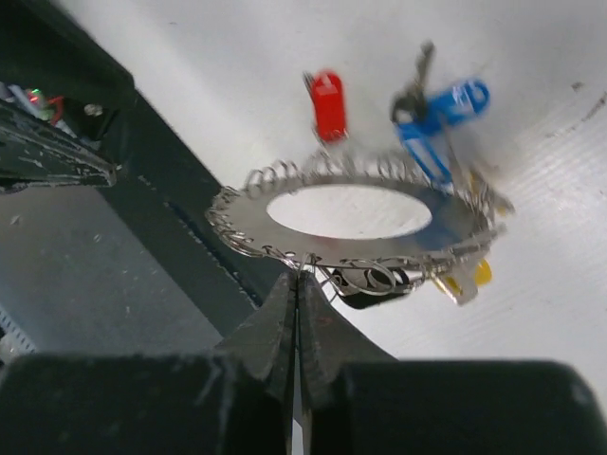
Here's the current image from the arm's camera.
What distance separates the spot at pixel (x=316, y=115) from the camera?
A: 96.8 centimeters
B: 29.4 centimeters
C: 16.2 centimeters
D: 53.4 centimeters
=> B
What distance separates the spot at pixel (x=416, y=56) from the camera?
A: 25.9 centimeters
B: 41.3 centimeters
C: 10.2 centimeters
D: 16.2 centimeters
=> A
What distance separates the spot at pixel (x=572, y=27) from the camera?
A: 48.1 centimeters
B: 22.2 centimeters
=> B
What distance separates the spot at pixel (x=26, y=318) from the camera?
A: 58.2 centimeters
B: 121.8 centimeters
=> A
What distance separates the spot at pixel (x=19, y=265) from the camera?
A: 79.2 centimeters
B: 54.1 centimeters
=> B
